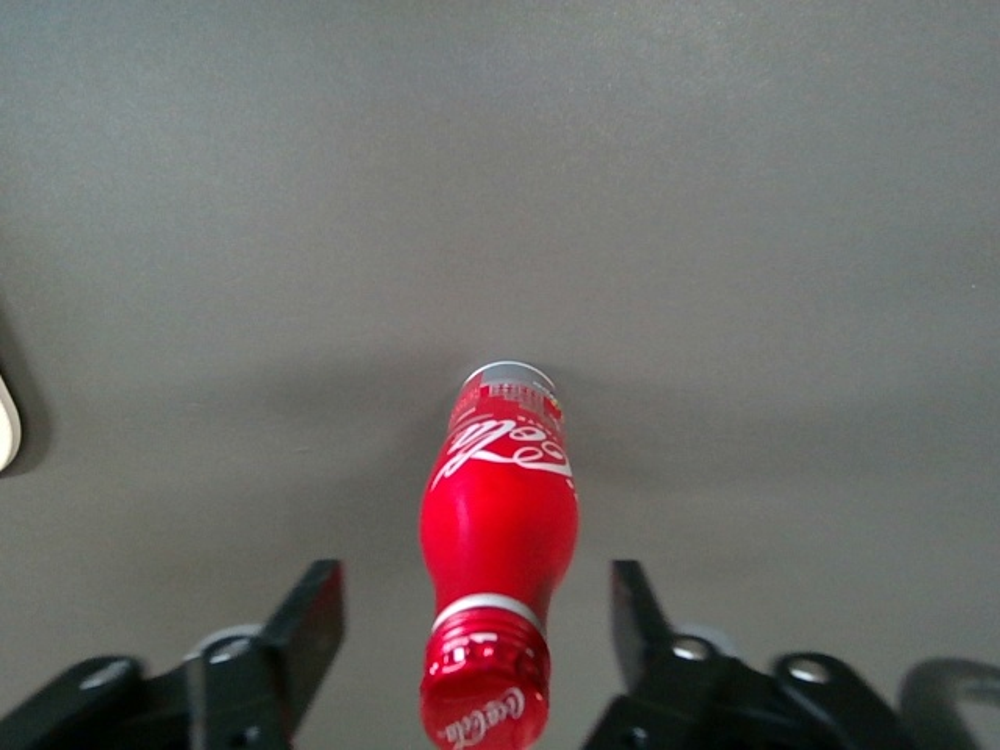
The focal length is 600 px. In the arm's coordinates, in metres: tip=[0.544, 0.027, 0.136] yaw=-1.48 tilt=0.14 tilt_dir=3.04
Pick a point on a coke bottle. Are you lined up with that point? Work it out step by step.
Coke bottle: at (496, 516)
Where the gripper would land: (469, 582)
Gap right in the picture ≈ 0.008 m
Gap up in the picture ≈ 0.017 m
Picture right, in the arm's axes = (cos(yaw), sin(yaw)) = (cos(-1.48), sin(-1.48)) = (0.091, -0.996)
Picture up, in the arm's axes = (-sin(yaw), cos(yaw)) = (0.996, 0.091)
Move = gap right · picture right + gap up · picture up = 0.008 · (0.091, -0.996) + 0.017 · (0.996, 0.091) = (0.018, -0.006) m
Target = tip + move = (0.544, 0.027) + (0.018, -0.006) = (0.562, 0.021) m
Distance to move = √(0.018² + (-0.006)²) = 0.019 m
Lined up (within 0.02 m)? 0.019 < 0.02, so yes
